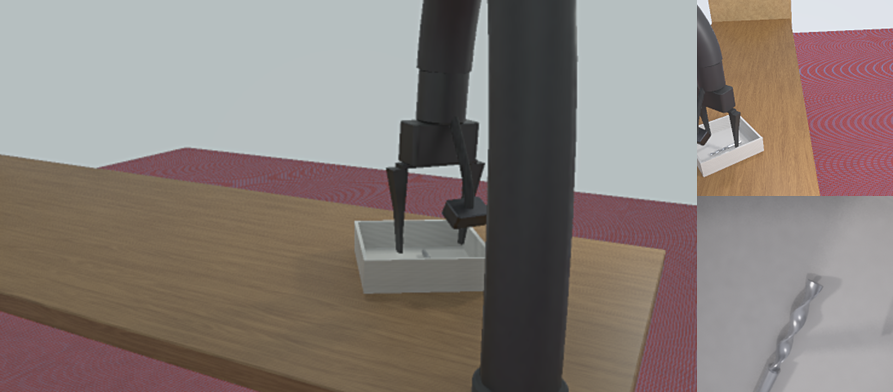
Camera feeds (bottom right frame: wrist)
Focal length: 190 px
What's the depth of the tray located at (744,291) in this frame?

Approx. 9.4 centimeters

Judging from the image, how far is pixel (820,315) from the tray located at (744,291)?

Approx. 4.0 centimeters

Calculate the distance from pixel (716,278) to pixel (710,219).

Approx. 2.5 centimeters

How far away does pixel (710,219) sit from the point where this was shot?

Approx. 8.1 centimeters

